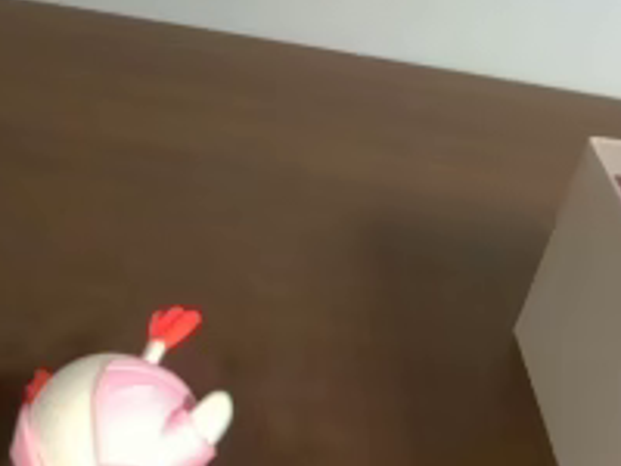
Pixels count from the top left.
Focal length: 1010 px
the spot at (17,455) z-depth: 10.9 inches.
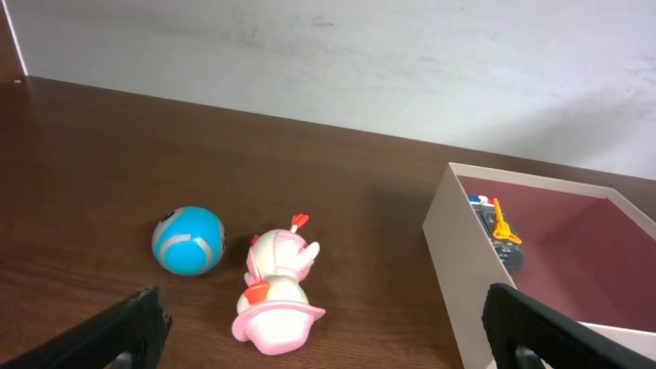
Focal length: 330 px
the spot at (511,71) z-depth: 22.1 inches.
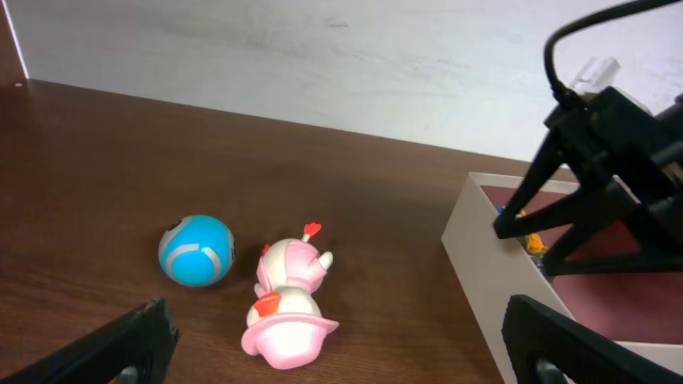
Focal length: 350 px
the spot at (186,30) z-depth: 21.6 inches.
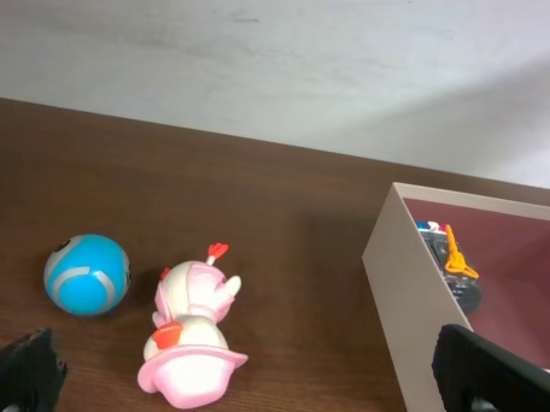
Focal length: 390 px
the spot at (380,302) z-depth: 13.9 inches.
